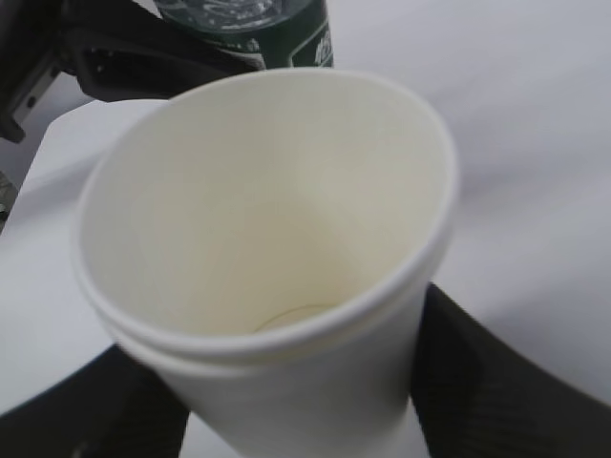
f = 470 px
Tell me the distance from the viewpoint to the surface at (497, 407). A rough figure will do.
0.08 metres
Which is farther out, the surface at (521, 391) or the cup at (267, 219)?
the cup at (267, 219)
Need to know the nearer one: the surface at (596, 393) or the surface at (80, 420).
the surface at (80, 420)
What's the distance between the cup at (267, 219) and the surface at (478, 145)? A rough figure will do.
0.21 metres
